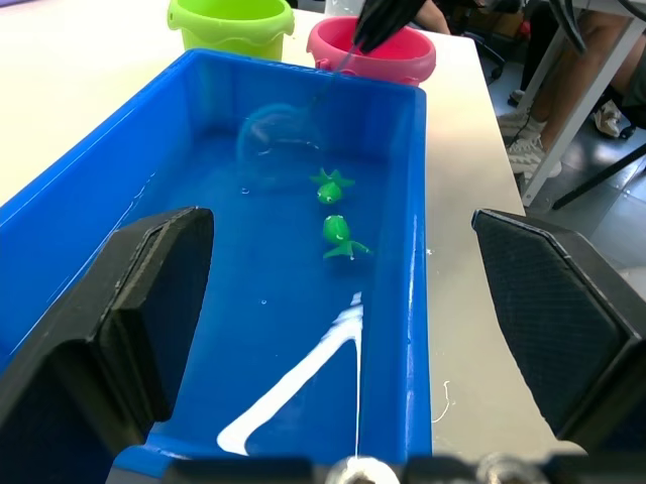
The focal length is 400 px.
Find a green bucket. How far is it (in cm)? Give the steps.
Pixel: (247, 27)
Endpoints: (182, 30), (292, 30)
Size in pixels = 292 - 182 = 110 px
Physical size ≈ 9.6 cm
Distance = focal length * physical size / size in pixels = 400 * 9.6 / 110 = 34.9 cm
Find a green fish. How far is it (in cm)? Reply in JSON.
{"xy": [330, 184], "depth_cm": 30.0}
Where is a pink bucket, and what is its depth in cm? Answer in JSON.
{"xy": [411, 66], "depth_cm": 30.5}
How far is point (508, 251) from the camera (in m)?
0.084
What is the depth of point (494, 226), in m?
0.090
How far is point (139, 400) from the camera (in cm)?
6.3
